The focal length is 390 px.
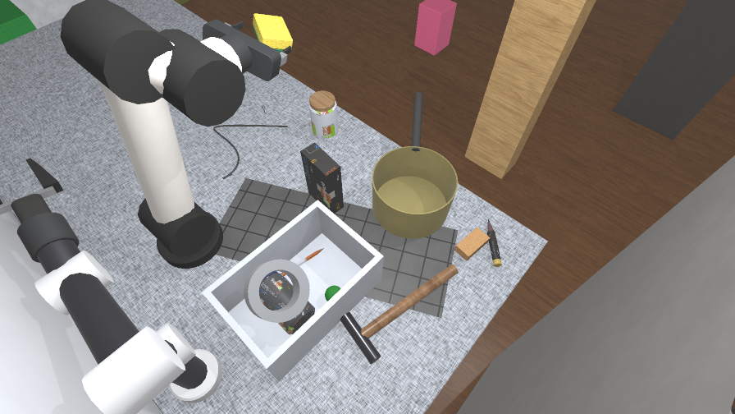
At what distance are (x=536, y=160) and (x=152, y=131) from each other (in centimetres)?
214.2

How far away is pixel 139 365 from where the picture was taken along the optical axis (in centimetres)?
43.6

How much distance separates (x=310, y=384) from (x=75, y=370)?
0.39m

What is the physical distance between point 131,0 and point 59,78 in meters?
0.47

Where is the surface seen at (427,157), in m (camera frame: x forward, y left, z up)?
(0.991, -0.151, 0.125)

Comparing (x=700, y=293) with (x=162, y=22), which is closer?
(x=700, y=293)

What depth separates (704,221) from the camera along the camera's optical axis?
1.694ft

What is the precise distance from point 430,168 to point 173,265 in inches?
25.99

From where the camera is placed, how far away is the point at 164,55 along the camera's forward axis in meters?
0.58

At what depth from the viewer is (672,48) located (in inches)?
83.46

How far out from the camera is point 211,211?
3.290 ft

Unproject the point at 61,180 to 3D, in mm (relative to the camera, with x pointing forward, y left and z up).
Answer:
(1054, 816, 71)

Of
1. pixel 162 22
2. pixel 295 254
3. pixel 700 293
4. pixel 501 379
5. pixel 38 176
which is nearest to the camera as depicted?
pixel 700 293

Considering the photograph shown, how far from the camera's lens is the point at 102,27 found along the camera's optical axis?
0.53m

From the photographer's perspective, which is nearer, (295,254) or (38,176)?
(38,176)

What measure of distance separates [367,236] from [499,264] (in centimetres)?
31.3

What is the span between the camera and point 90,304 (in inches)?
21.45

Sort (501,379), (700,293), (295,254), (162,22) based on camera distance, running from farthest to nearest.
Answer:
(162,22) → (501,379) → (295,254) → (700,293)

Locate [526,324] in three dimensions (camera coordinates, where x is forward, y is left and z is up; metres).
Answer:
(1.780, -0.716, -0.531)

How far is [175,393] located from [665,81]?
9.027ft

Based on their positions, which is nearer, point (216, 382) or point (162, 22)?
point (216, 382)

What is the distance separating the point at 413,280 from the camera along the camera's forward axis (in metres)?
0.90

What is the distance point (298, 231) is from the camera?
871 mm
